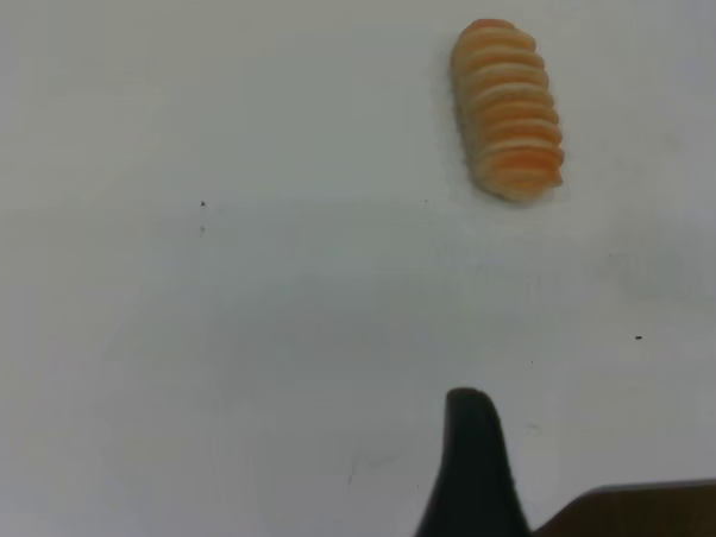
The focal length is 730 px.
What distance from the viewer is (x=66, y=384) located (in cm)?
43.8

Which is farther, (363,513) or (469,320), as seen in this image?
(469,320)

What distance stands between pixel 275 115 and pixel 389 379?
0.706 ft

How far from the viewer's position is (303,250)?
1.577ft

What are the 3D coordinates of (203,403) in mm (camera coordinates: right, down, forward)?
(-91, 80, 433)

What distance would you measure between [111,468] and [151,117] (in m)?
0.250

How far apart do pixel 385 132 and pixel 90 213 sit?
0.691 ft

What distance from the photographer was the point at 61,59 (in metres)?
0.552

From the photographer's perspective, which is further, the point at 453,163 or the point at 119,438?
the point at 453,163

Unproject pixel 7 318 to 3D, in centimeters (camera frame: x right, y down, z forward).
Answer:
(-21.7, 3.1, 45.7)

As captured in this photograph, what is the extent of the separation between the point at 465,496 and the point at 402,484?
13.13 inches

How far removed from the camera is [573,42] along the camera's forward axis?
562 mm

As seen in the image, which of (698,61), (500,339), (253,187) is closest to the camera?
(500,339)

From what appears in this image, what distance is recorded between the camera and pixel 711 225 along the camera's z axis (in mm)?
490

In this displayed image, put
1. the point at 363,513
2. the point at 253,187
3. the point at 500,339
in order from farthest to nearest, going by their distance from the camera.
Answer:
the point at 253,187 > the point at 500,339 > the point at 363,513

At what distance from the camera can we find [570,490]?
0.411m

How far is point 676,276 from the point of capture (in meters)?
0.473

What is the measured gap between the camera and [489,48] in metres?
0.510

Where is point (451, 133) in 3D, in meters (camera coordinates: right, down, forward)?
(0.067, -0.097, 0.524)

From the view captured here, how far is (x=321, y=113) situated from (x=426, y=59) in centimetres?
9.3

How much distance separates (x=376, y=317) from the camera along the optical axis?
1.505 feet

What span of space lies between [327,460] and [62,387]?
0.164 meters

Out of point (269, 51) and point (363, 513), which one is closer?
point (363, 513)
